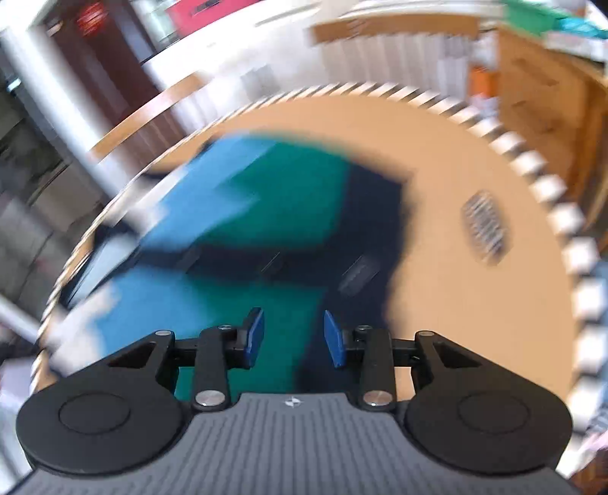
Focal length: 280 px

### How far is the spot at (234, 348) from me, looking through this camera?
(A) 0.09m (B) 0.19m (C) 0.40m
(A)

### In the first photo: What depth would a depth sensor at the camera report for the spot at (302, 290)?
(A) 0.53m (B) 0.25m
(B)

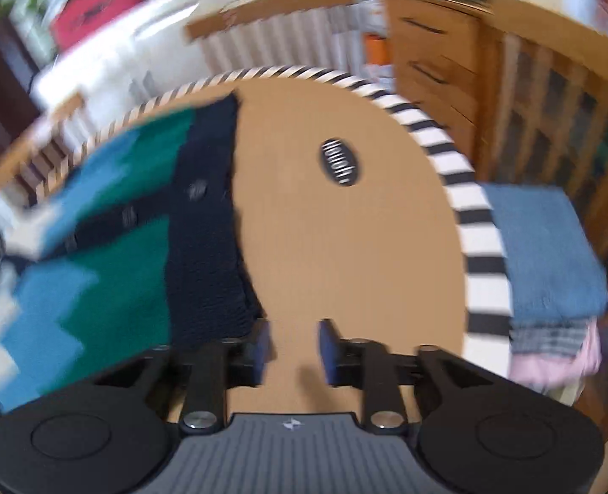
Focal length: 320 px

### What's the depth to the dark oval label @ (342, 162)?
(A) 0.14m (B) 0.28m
(B)

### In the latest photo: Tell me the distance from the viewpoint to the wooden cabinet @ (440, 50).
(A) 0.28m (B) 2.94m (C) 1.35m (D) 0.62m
(D)

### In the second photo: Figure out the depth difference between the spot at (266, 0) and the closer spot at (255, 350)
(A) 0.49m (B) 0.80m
(A)

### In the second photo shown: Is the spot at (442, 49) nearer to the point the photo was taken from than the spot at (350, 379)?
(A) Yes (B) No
(B)

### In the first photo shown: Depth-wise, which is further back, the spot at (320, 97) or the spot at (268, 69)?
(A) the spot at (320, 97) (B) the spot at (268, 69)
(B)

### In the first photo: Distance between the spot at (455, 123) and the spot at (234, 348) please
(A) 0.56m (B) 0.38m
(B)

